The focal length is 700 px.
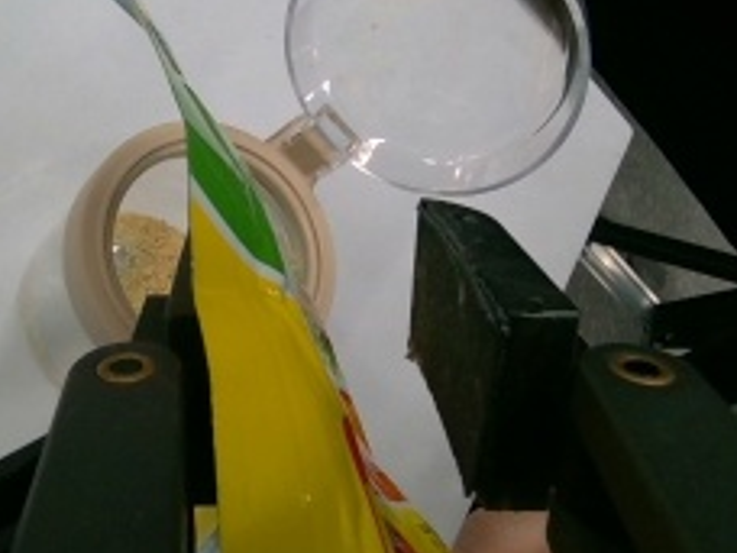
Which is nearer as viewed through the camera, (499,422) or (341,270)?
(499,422)

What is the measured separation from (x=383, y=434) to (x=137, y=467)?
27.2 centimetres

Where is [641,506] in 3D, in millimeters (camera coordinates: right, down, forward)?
(23, 19, 64)

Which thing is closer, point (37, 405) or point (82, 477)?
point (82, 477)

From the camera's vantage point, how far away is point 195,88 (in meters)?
0.306

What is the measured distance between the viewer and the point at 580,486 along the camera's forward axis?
0.081 meters

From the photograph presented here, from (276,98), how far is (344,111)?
139 mm

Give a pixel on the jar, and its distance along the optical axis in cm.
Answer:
[105, 231], 17.7 cm

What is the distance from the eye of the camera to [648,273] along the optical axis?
1.532 meters

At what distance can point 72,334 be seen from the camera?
0.253m

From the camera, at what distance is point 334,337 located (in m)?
0.320

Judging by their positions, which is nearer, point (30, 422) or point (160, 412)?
point (160, 412)

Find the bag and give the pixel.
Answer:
(279, 428)

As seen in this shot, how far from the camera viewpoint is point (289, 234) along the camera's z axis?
0.717ft

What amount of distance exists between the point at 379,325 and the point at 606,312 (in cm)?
122.8

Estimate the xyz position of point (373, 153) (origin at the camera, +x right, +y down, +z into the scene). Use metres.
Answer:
(0.001, -0.036, 0.206)

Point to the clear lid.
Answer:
(441, 43)

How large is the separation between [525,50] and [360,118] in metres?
0.049

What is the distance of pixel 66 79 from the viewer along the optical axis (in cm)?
27.1

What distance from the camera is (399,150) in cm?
20.3
